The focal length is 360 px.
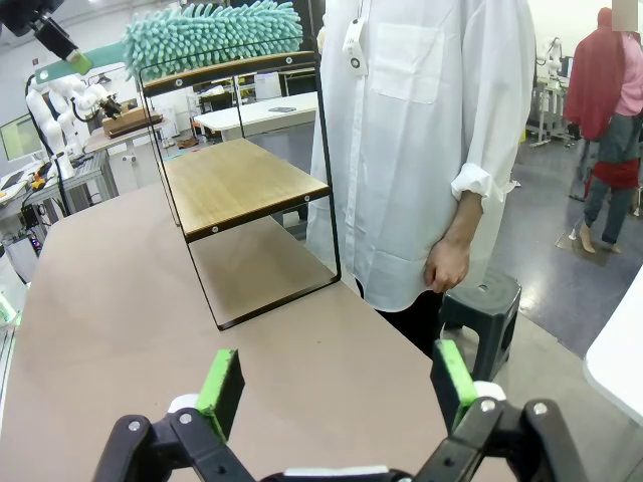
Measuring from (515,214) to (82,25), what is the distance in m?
6.55

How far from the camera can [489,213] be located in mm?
621

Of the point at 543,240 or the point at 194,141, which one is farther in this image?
the point at 194,141

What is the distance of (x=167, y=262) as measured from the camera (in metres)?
0.67

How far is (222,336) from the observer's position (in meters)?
0.49

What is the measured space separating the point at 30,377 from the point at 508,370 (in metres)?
1.50

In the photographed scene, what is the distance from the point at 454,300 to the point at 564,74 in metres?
4.12

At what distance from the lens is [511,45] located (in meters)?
0.43

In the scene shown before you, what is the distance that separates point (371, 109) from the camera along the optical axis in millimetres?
612

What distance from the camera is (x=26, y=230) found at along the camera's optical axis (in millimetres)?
1847

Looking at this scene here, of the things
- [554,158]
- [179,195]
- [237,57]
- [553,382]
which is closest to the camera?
[237,57]

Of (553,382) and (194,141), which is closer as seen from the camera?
(553,382)

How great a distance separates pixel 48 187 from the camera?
1.78m

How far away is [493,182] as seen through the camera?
1.841 feet

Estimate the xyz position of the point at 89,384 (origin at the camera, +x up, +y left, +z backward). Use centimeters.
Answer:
(-19.1, 33.4, -41.9)

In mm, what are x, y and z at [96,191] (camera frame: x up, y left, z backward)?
(456, 1702, -2339)

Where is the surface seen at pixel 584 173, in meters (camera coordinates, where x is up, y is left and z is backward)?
(0.620, -2.073, -2.281)

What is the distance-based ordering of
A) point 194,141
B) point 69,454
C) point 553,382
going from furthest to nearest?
point 194,141 > point 553,382 > point 69,454

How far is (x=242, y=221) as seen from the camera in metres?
0.45

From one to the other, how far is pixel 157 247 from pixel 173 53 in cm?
42.8

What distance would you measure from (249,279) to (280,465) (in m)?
0.34

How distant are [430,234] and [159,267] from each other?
1.743 feet

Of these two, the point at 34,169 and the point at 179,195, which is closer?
the point at 179,195
